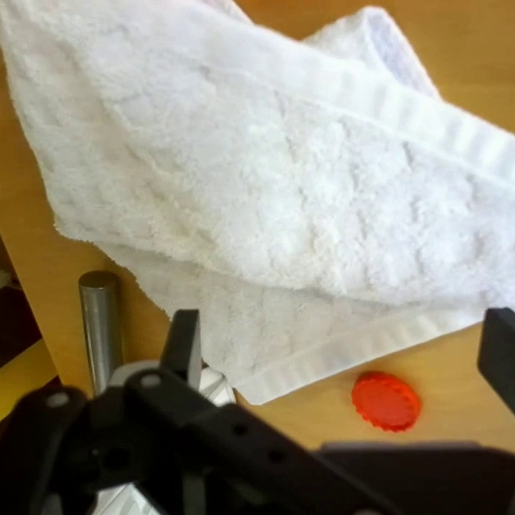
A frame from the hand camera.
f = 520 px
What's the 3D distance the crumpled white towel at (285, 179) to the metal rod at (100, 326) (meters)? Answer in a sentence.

That's roughly 0.188 m.

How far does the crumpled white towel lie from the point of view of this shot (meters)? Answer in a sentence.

The crumpled white towel sits about 0.175 m away.

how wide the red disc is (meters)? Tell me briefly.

roughly 0.032 m

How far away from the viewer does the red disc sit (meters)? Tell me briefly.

About 0.248 m from the camera.

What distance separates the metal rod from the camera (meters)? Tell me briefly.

0.318 m, roughly.

